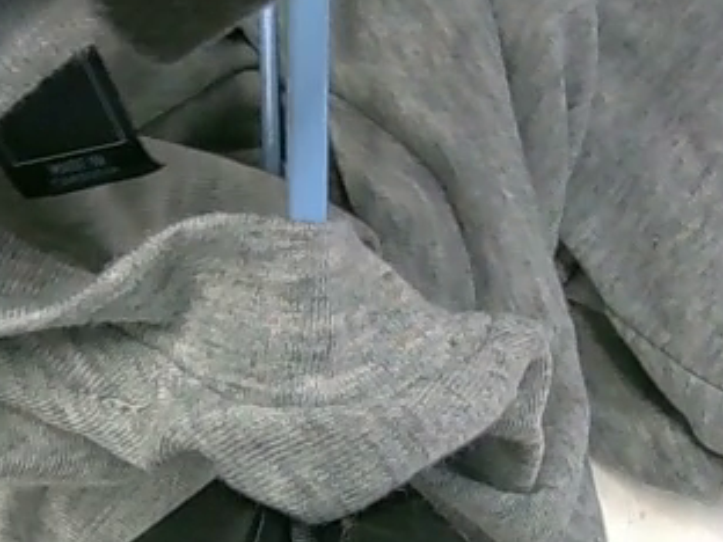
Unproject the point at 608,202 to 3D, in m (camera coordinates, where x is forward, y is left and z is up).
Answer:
(0.187, -0.051, 0.014)

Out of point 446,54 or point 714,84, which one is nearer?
point 446,54

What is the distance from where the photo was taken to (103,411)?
0.354 feet

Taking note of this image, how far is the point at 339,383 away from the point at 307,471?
12 mm

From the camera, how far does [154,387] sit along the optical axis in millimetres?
108

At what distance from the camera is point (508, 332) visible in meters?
0.12

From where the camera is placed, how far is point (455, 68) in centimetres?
17.1

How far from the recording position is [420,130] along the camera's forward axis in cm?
16.7

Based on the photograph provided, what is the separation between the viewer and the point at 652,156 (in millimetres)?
186

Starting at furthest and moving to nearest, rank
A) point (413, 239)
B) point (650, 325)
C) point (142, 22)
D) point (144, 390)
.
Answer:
point (650, 325) → point (413, 239) → point (144, 390) → point (142, 22)

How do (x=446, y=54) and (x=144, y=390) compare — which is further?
(x=446, y=54)

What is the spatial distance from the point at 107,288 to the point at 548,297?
8.7 cm

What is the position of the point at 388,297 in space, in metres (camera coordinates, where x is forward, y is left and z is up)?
(0.119, -0.003, -0.004)

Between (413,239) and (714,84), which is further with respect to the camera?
(714,84)

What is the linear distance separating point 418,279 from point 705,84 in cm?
8.2

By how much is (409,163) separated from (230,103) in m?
0.04

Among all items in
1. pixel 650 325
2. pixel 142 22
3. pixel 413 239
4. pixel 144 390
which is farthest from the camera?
pixel 650 325

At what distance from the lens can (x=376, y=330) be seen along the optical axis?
0.12 meters

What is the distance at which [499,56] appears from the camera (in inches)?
6.97

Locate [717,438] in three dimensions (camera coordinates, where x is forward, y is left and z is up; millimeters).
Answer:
(182, -72, -34)

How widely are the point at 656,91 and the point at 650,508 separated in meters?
0.10

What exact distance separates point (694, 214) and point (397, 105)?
0.06 metres

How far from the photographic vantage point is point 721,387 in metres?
0.18
